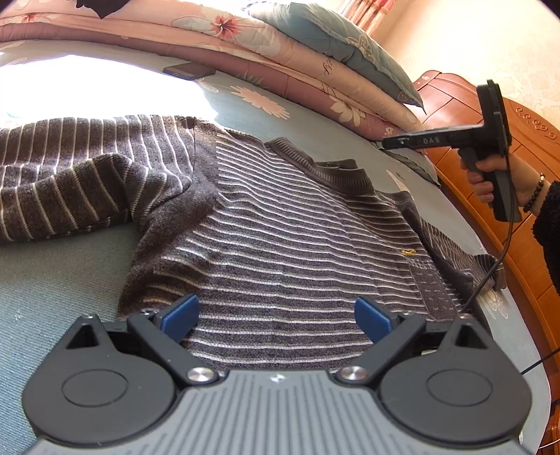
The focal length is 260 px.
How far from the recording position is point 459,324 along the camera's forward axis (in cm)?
7.5

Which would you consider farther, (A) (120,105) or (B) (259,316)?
(A) (120,105)

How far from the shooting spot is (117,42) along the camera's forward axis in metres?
0.457

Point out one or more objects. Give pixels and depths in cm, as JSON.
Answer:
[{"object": "striped sweater", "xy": [298, 245], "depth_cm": 23.9}]

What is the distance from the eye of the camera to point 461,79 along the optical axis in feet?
3.379

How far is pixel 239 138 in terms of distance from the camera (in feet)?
1.048

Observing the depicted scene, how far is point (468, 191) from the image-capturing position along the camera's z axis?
0.883m

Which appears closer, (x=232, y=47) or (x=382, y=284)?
(x=382, y=284)

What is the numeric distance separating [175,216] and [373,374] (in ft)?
0.454

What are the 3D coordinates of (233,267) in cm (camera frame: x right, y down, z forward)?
(-3.0, 2.2, 18.0)

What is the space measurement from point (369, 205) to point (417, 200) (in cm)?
35.0

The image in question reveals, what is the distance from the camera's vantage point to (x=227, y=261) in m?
0.181

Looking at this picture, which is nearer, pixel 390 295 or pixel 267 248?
pixel 267 248

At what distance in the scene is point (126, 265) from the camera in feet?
0.455

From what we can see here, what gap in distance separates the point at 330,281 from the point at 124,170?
0.184 metres

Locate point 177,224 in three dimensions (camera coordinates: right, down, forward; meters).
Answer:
(-0.062, -0.007, 0.155)

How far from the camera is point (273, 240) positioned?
22.6cm

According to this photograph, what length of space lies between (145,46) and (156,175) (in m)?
0.651
